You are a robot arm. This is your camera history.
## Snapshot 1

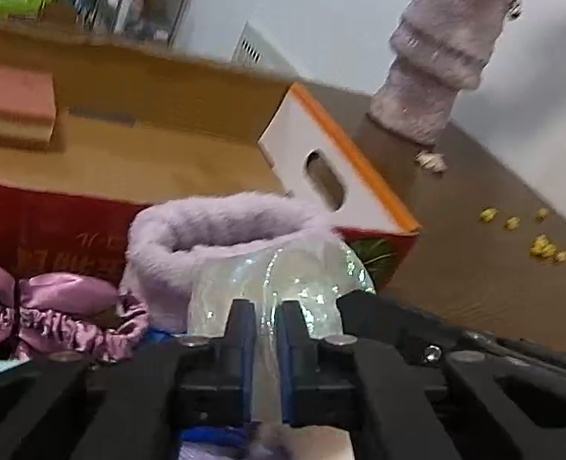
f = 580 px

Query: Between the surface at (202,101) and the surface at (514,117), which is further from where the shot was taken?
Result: It's the surface at (514,117).
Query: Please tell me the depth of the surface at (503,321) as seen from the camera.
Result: Estimated at 46.3cm.
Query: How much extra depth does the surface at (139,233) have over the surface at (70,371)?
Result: The surface at (139,233) is 16.6cm farther back.
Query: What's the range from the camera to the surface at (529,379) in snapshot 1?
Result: Close to 8.9cm.
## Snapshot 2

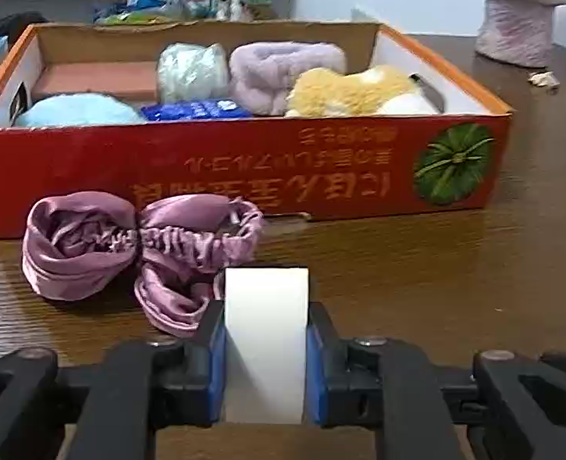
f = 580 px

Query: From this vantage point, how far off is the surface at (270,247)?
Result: The depth is 33.1cm.
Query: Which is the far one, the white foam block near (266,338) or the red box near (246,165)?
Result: I think the red box.
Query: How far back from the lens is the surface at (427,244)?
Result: Somewhere near 34.9cm.
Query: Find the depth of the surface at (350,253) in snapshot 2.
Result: Somewhere near 33.5cm.
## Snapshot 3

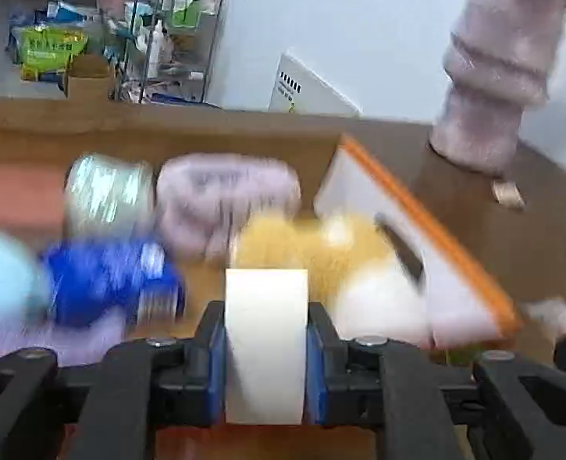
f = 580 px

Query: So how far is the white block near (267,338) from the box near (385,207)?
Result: About 28.7cm.
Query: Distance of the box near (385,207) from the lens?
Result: 40.5cm.
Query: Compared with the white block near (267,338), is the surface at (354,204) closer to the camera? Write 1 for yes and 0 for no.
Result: 0
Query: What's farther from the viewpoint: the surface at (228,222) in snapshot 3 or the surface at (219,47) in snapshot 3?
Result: The surface at (219,47) in snapshot 3 sits farther back.
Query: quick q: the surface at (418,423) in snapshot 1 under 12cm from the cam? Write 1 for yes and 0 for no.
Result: 1
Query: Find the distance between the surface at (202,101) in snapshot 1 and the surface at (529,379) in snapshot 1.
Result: About 44.8cm, straight-line.
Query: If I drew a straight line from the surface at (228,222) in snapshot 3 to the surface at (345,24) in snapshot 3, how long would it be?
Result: I'd say 108.4cm.
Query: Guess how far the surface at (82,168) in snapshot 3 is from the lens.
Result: Somewhere near 34.8cm.
